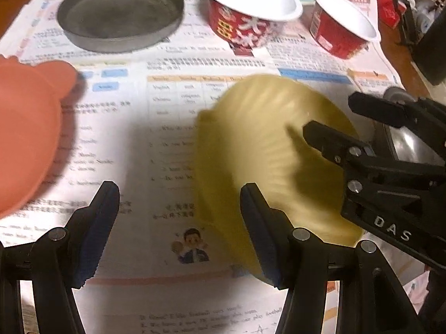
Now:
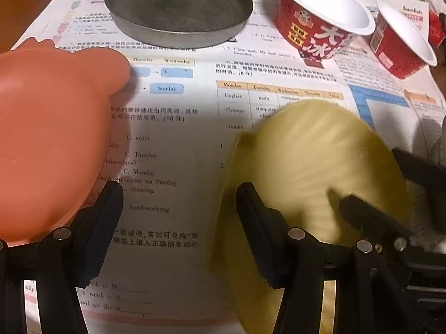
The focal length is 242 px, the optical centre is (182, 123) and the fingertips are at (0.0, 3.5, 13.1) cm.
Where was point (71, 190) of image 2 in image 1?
[38, 177]
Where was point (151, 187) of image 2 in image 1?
[93, 166]
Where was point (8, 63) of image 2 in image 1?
out of view
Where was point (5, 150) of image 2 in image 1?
out of view
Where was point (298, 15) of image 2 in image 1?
[221, 11]
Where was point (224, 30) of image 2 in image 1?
[157, 32]
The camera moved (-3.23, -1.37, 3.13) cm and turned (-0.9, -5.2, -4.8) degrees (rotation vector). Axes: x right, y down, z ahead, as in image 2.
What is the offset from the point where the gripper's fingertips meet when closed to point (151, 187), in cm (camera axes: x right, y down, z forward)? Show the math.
Match in image 1: (93, 166)
Lens distortion: too large to triangulate
Estimated depth ≈ 13.3 cm
Right of the camera ≈ -1.7 cm
Down from the camera ≈ 3.7 cm
Offset = (right, down, depth) − fingertips = (-1.7, 3.7, 13.3) − (0.0, 3.5, 13.1) = (-1.7, 0.2, 0.2) cm
Would closing now pinch that exact spot? yes
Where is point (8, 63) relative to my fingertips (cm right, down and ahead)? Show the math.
Match in image 1: out of view, so can't triangulate
Estimated depth ≈ 14.1 cm
Right of the camera ≈ -12.9 cm
Down from the camera ≈ -4.4 cm
Offset = (right, down, depth) − fingertips = (-12.9, -4.4, 14.1) − (0.0, 3.5, 13.1) = (-12.9, -7.9, 1.0) cm
Would closing now pinch that exact spot? no
